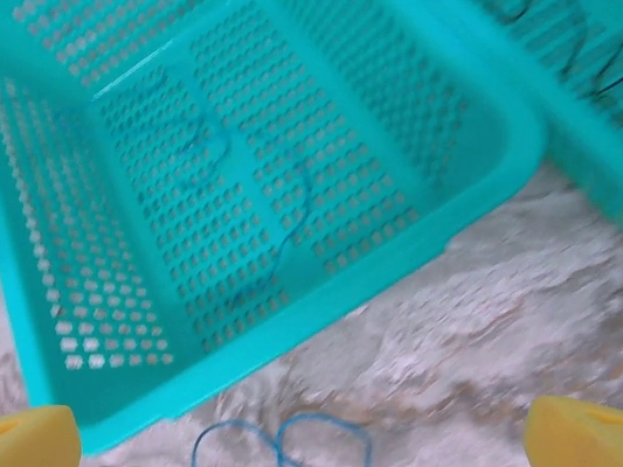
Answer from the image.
Query: If this photo were cropped to just its right half, would most of the teal basket @ (217, 153) survive the crop?
Result: no
Query: If the image were rotated by four quarter turns, would the teal basket @ (217, 153) sit on the left or right?
Result: left
